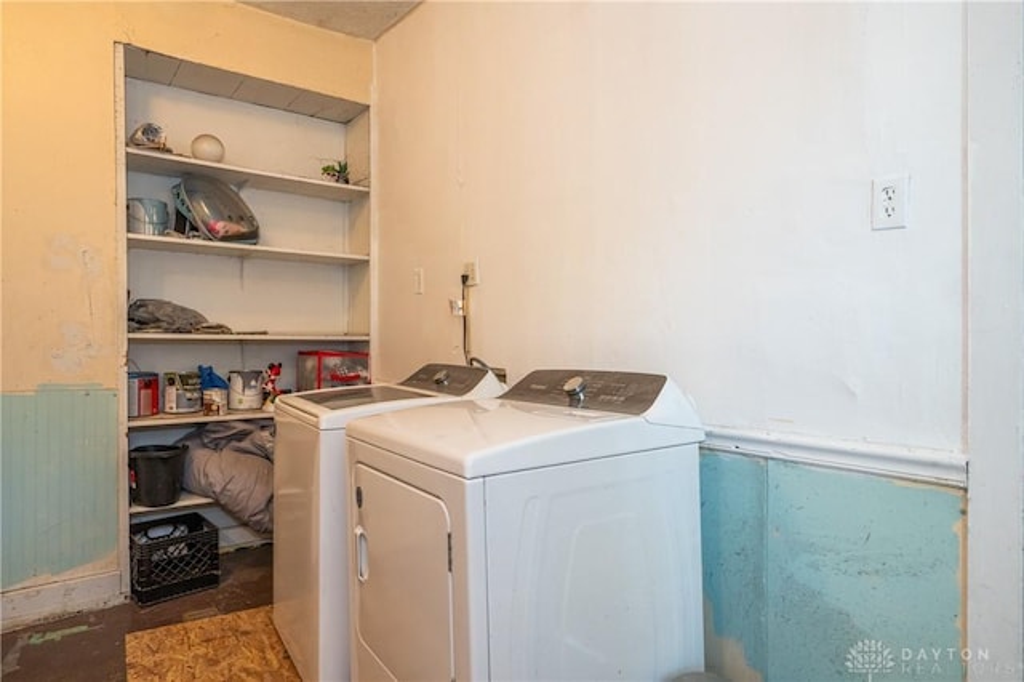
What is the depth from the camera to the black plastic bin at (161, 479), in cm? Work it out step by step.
Edge pixels: (157, 444), (157, 507)
Real size across the line of sight: about 28.0 cm
Size in the image = 507 - 444 = 63 px
Focal length: about 580 px
Distance from the camera = focal length * real size / size in the image = 580 * 28.0 / 63 = 257.8 cm
